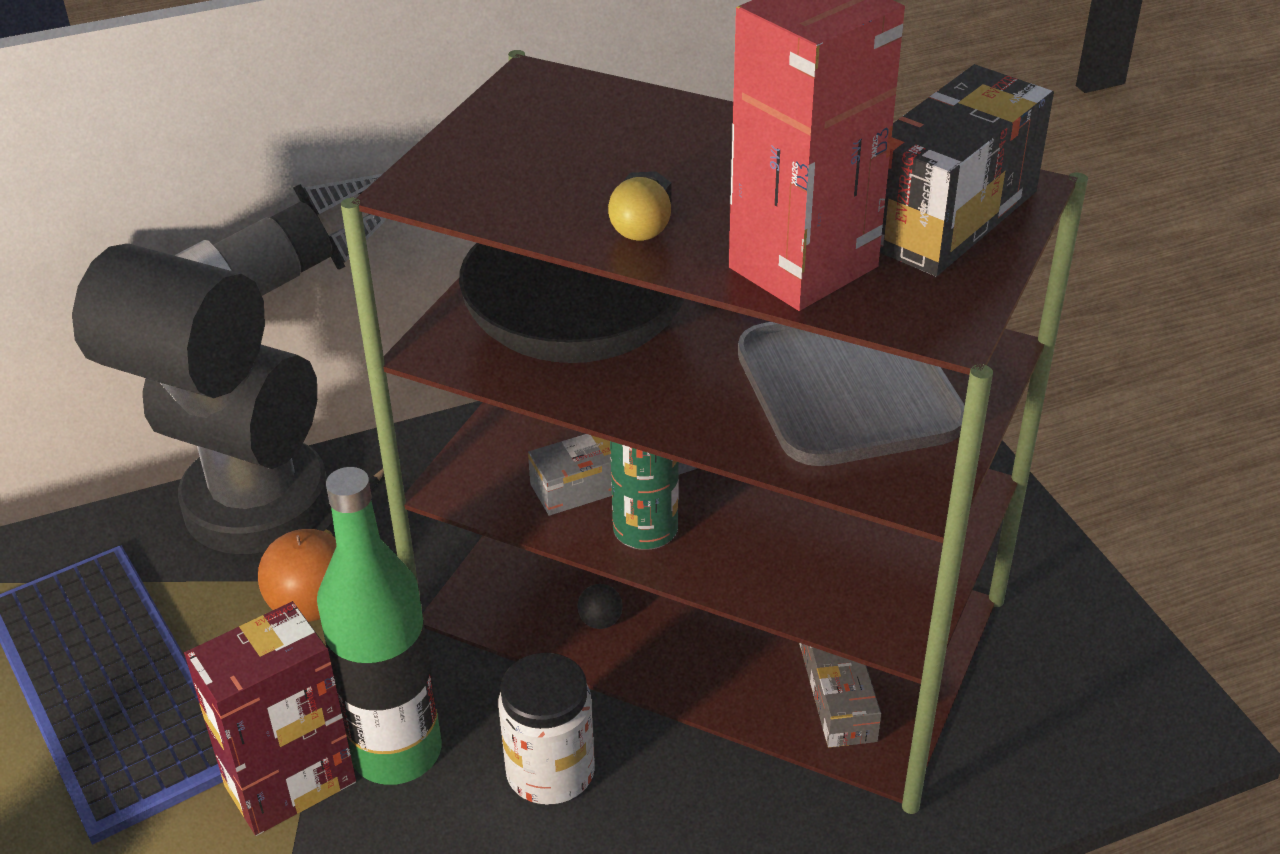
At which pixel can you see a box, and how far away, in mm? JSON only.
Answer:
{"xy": [811, 141], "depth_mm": 942}

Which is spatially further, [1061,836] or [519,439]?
[519,439]

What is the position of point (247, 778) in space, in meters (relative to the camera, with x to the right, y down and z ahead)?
(-0.300, 0.268, 1.209)

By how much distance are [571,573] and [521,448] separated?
0.498 ft

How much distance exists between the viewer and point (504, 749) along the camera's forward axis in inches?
49.49

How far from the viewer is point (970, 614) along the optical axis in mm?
1414

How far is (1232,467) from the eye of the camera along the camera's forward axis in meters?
2.491

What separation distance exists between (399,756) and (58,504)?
0.676 m

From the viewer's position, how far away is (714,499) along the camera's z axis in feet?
4.326

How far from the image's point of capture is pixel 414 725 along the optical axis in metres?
1.255

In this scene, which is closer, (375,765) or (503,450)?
(375,765)

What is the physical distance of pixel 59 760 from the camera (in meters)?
1.294

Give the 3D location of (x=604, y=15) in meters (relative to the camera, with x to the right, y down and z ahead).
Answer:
(-0.037, -0.423, 1.631)

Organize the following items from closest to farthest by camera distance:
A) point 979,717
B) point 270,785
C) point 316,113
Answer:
point 270,785, point 979,717, point 316,113

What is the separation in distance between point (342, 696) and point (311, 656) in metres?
0.071

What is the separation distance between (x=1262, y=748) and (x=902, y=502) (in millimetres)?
443

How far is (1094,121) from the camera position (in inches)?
130.02

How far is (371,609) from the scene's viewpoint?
1164mm
